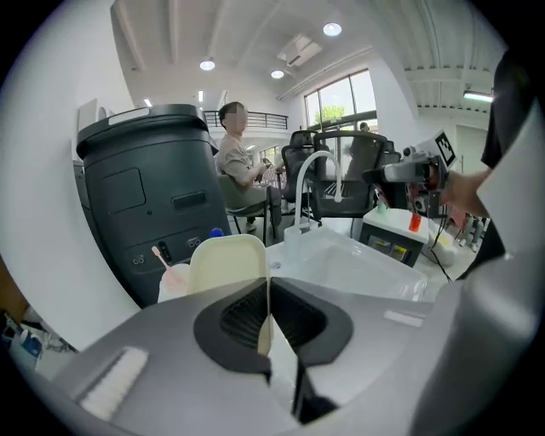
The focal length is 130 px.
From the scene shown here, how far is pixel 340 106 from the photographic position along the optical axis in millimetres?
4038

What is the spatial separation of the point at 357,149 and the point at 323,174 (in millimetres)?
281

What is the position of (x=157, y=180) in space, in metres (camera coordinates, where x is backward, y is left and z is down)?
(-0.331, 0.358, -0.113)

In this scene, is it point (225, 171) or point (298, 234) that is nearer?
point (298, 234)

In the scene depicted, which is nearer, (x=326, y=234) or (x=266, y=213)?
(x=326, y=234)

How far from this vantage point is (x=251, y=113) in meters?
5.39

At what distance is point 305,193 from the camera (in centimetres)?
142.3

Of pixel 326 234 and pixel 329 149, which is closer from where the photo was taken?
pixel 326 234

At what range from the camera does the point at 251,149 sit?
6.34 m

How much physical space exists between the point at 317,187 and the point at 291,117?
7.39 meters

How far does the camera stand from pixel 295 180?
4.647 feet

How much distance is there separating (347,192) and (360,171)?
18.0cm

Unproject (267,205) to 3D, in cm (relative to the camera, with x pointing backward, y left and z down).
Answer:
(-117.2, 1.1, -8.6)

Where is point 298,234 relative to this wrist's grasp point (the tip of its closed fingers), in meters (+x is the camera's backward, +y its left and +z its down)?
(-0.282, -0.084, 0.008)

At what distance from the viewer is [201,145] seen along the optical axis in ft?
1.34

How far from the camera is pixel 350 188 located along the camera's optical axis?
830mm

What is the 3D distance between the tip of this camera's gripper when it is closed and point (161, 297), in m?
0.40

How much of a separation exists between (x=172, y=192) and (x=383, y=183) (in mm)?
560

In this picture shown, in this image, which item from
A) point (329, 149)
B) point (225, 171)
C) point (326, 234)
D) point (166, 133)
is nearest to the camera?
point (166, 133)

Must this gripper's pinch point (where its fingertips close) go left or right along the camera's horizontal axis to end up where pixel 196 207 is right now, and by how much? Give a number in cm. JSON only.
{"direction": "left", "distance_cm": 27.3}

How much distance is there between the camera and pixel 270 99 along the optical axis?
5.37 meters

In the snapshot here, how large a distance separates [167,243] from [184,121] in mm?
428

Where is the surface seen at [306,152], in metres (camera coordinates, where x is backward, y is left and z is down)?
(-1.239, -0.389, -0.660)

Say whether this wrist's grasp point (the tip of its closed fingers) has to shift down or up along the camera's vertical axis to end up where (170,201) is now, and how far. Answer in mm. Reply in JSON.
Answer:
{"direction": "up", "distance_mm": 99}

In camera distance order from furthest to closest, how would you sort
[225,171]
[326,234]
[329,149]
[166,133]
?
[225,171] → [329,149] → [326,234] → [166,133]

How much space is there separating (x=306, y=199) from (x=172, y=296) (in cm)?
142.6

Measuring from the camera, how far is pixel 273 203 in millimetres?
1304
